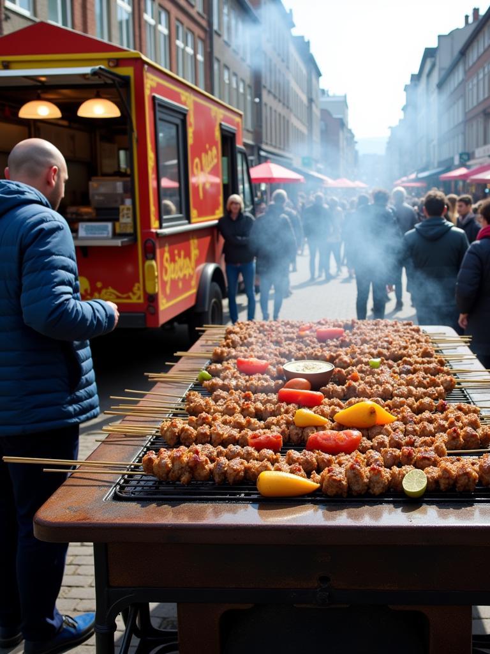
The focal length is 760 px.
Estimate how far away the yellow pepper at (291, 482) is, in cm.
244.9
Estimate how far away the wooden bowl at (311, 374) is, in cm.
380.9
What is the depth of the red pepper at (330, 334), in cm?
491.0
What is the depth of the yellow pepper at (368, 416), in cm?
304.1
